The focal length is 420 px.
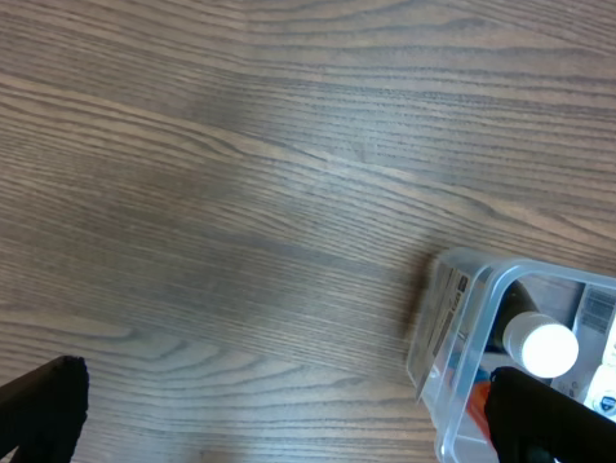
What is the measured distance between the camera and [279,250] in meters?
0.314

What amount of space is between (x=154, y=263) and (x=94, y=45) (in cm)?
15.7

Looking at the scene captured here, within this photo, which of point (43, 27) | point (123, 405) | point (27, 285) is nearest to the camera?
point (43, 27)

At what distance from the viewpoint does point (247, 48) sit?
291 mm

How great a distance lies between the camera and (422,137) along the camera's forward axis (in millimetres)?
313

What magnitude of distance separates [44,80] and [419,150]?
27.0 centimetres

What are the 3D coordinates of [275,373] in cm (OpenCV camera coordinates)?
(-2.6, 11.1, 32.8)

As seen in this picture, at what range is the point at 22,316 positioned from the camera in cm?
30.1

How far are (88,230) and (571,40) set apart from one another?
379 mm

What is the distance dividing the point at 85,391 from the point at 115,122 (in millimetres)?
240

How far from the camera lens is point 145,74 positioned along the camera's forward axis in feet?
0.938

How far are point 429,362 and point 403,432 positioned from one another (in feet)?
0.334

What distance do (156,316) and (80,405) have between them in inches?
9.10

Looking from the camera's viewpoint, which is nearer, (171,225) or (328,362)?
(171,225)

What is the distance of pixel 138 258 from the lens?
0.304 m

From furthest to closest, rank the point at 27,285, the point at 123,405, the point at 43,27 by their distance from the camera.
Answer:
1. the point at 123,405
2. the point at 27,285
3. the point at 43,27

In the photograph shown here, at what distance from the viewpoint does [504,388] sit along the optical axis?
0.299ft

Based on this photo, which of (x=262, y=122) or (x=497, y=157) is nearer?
(x=262, y=122)

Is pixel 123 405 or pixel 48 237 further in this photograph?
pixel 123 405

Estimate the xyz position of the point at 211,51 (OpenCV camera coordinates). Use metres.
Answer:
(-0.067, -0.125, 0.288)

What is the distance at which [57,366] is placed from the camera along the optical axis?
83mm

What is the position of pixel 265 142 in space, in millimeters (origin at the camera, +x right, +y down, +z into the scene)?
(-31, -64, 301)

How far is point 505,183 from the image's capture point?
0.325m
